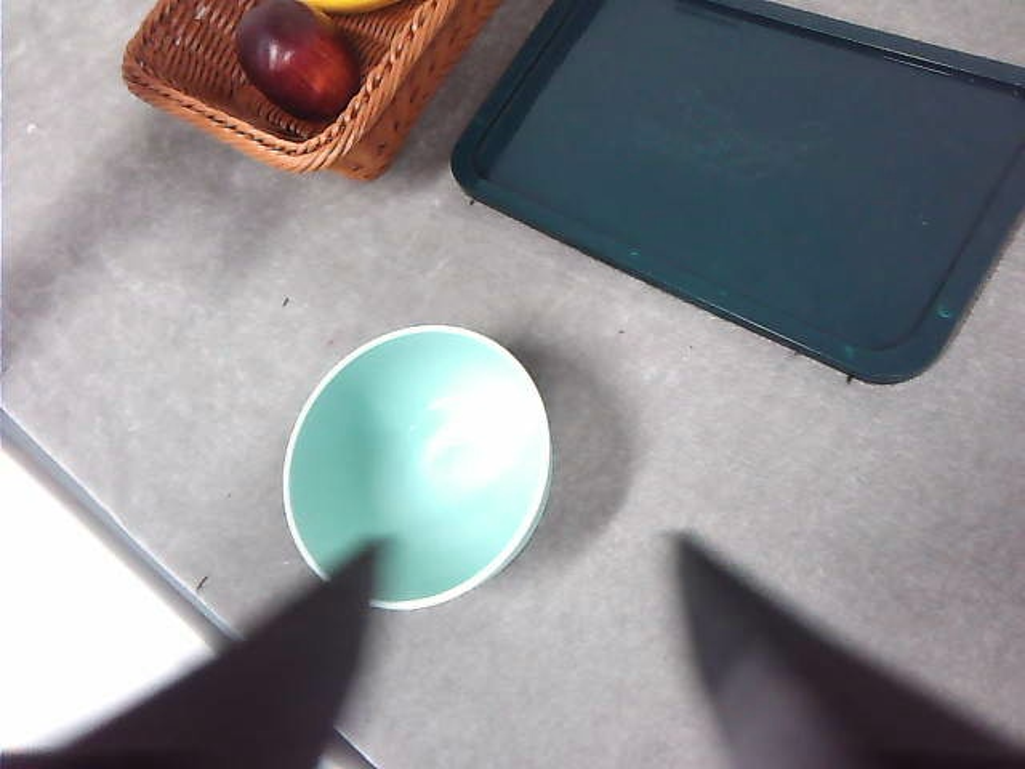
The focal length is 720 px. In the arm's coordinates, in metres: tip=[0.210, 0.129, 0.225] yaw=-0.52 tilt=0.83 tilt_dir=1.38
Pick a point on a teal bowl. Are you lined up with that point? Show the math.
Teal bowl: pixel (418, 452)
Spot straight below the gripper: (684, 638)
Error right in the image ≈ -0.124 m
Error up in the image ≈ 0.088 m
Image right, in the arm's axes = (cos(yaw), sin(yaw)) = (cos(-0.52), sin(-0.52)) = (0.868, -0.497)
Image up, in the arm's axes = (-sin(yaw), cos(yaw)) = (0.497, 0.868)
Move = error right * image right + error up * image up = -0.124 * (0.868, -0.497) + 0.088 * (0.497, 0.868) = (-0.064, 0.138) m
Goal = tip + move = (0.210, 0.129) + (-0.064, 0.138) = (0.146, 0.267) m
Distance to move = sqrt((-0.064)^2 + 0.138^2) = 0.152 m
Lined up (within 0.02 m)? 0.152 >= 0.02, so no
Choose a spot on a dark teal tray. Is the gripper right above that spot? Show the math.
Dark teal tray: pixel (803, 172)
Spot straight below the gripper: (684, 638)
Error right in the image ≈ 0.074 m
Error up in the image ≈ 0.209 m
Image right, in the arm's axes = (cos(yaw), sin(yaw)) = (cos(-0.52), sin(-0.52)) = (0.868, -0.497)
Image up, in the arm's axes = (-sin(yaw), cos(yaw)) = (0.497, 0.868)
Move = error right * image right + error up * image up = 0.074 * (0.868, -0.497) + 0.209 * (0.497, 0.868) = (0.168, 0.145) m
Goal = tip + move = (0.210, 0.129) + (0.168, 0.145) = (0.378, 0.274) m
Distance to move = sqrt(0.168^2 + 0.145^2) = 0.222 m
Lined up (within 0.02 m)? 0.222 >= 0.02, so no
